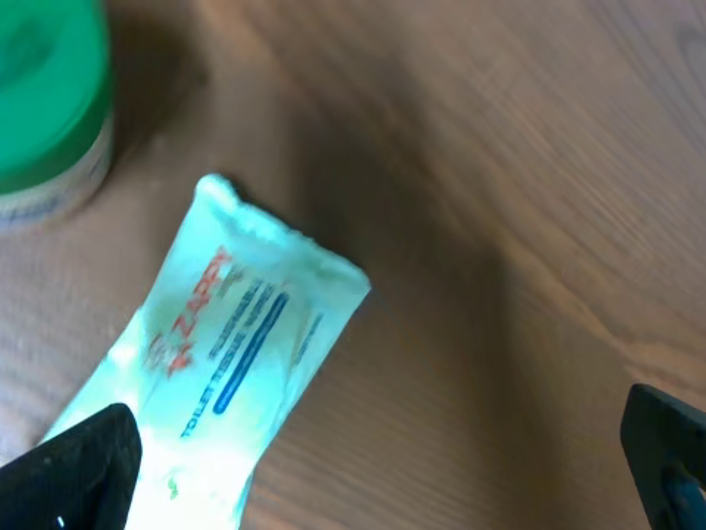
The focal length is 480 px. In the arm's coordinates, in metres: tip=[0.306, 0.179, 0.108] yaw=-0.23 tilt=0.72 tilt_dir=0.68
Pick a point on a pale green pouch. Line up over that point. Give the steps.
Pale green pouch: at (208, 367)
Spot straight below the gripper: (250, 384)
Offset right in the image ≈ -0.015 m
Offset up in the image ≈ 0.007 m
Image right, in the arm's axes = (cos(yaw), sin(yaw)) = (cos(-0.23), sin(-0.23)) = (0.974, -0.228)
Image up, in the arm's axes = (-sin(yaw), cos(yaw)) = (0.228, 0.974)
Move = offset right * image right + offset up * image up = -0.015 * (0.974, -0.228) + 0.007 * (0.228, 0.974) = (-0.013, 0.010) m
Goal = tip + move = (0.306, 0.179) + (-0.013, 0.010) = (0.293, 0.189) m
Distance to move = sqrt((-0.013)^2 + 0.010^2) = 0.016 m
Lined up to begin with (within 0.02 m)? 0.016 < 0.02, so yes
